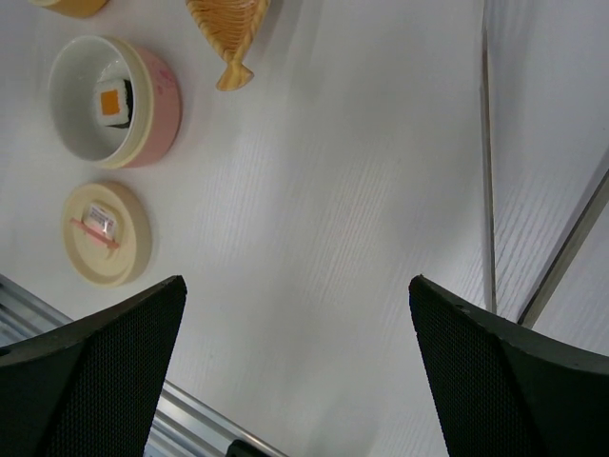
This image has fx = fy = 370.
the sushi-like roll near (114,100) range from camera (centimetres) = 34
depth order point (460,96) vs point (38,72) - farther = point (38,72)
measured depth of point (423,121) (centimetres) = 28
